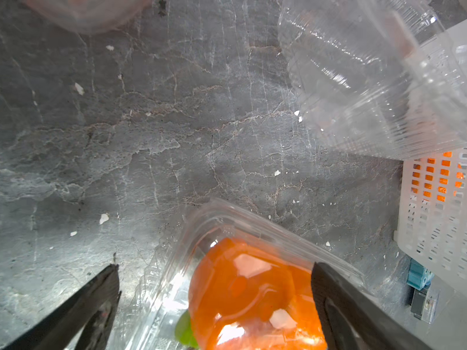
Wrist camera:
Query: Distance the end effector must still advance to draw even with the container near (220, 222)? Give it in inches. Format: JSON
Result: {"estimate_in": 2.3}
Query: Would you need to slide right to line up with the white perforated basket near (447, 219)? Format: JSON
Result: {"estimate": true}
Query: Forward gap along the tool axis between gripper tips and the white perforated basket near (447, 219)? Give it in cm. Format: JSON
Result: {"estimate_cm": 12.2}
